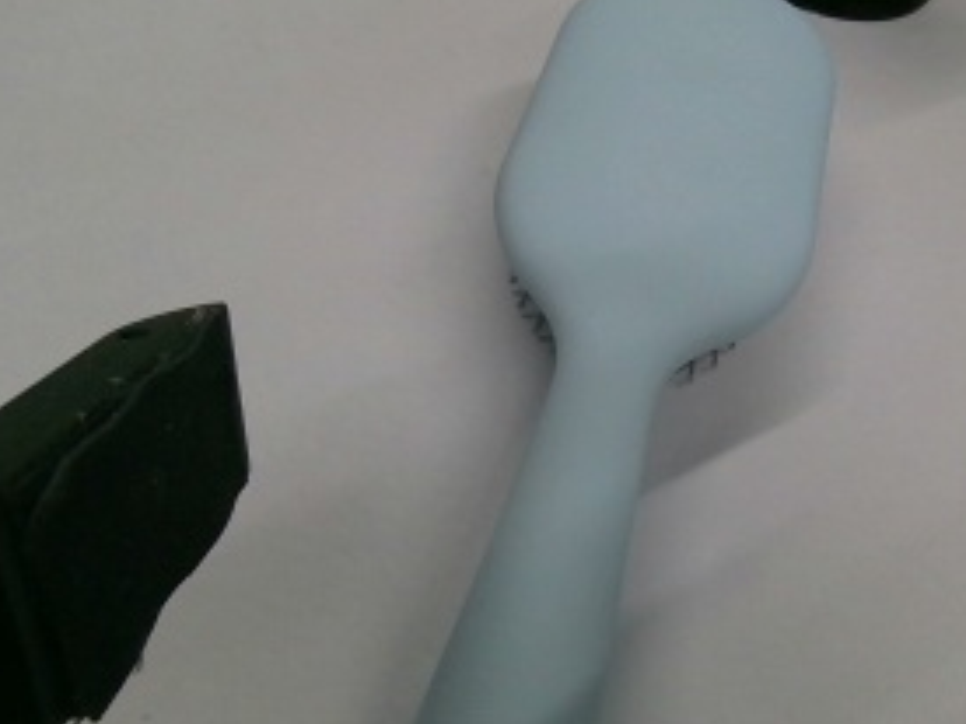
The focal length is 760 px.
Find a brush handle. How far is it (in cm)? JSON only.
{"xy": [519, 676], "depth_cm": 11.6}
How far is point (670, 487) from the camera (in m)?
0.17
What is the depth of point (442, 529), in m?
0.15
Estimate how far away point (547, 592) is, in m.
0.12
